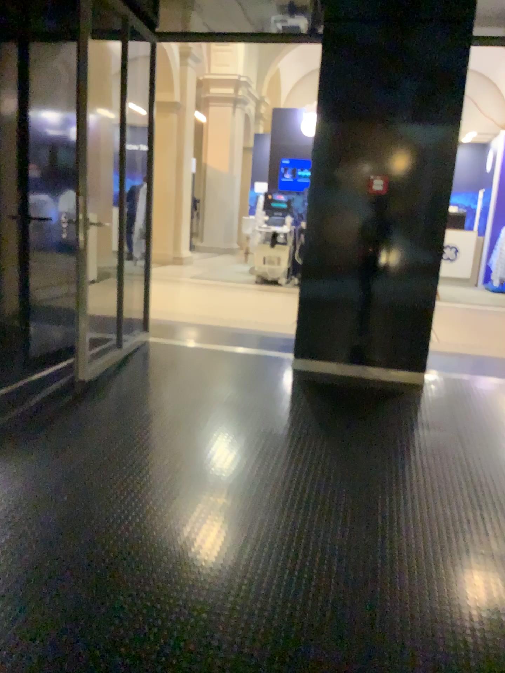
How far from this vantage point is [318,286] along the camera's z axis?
432 centimetres

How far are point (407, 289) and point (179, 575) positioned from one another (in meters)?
2.84

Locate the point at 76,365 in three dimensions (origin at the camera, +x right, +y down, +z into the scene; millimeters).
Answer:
(-1188, 246, 3836)

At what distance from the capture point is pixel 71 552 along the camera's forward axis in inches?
87.4

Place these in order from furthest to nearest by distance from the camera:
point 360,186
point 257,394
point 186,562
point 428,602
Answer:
1. point 360,186
2. point 257,394
3. point 186,562
4. point 428,602

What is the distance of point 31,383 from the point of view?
3641 mm

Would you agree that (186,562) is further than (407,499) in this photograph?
No

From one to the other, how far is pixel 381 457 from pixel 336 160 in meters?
2.23

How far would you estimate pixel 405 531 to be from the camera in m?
2.46

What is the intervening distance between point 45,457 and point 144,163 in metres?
2.87

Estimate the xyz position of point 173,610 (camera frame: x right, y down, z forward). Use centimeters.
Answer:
(-27, 97, 195)

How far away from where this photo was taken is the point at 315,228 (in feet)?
14.1

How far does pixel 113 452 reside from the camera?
9.86 feet

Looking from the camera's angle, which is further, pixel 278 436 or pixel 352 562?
pixel 278 436

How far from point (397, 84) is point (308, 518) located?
3.04m

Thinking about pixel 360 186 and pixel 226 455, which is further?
pixel 360 186

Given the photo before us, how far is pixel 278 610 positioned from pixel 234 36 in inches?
164

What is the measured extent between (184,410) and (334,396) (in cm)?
109

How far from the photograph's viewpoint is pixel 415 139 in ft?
13.3

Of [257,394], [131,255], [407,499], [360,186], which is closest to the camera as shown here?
[407,499]

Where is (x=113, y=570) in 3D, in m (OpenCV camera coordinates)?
(-0.52, 0.91, 2.12)

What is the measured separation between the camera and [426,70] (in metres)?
3.84

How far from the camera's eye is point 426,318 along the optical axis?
4.32 meters
